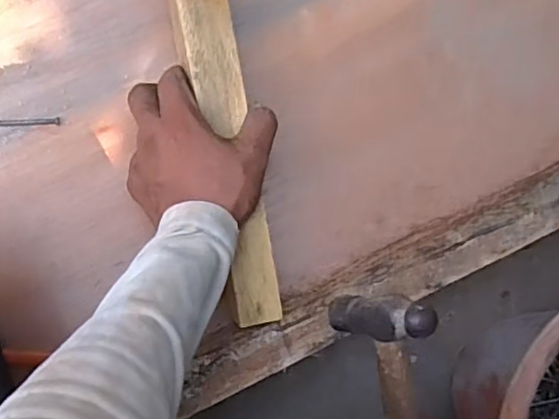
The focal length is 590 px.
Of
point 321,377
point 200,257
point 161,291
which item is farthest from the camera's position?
point 321,377

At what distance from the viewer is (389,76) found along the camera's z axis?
544 mm

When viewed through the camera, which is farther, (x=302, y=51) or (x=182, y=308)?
(x=302, y=51)

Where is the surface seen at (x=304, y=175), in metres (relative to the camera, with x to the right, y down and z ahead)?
(0.019, -0.028, 0.528)

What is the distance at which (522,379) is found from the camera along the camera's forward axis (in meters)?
0.457

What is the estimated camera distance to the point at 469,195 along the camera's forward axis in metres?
0.568

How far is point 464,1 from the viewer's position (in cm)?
56.5

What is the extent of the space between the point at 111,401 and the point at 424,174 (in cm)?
37.1

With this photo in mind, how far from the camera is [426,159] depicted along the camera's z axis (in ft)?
1.827

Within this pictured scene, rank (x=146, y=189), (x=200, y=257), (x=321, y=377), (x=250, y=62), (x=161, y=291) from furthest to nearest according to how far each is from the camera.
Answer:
(x=321, y=377)
(x=250, y=62)
(x=146, y=189)
(x=200, y=257)
(x=161, y=291)

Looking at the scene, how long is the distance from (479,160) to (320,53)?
0.178 m

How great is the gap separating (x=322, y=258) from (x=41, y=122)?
0.872ft

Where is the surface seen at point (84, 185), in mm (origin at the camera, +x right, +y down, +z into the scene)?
(-162, -20, 471)

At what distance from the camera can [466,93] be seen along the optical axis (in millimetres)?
569

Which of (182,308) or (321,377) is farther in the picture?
(321,377)

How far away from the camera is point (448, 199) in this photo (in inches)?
22.14

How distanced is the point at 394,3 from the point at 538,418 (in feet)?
1.381

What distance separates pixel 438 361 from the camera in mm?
619

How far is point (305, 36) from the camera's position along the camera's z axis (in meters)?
0.527

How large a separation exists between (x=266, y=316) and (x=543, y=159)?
31.3 cm

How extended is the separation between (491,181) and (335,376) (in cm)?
23.8

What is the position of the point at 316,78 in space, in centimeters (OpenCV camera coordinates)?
(2.8, -11.2, 52.8)

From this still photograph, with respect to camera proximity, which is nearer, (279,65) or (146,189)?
(146,189)
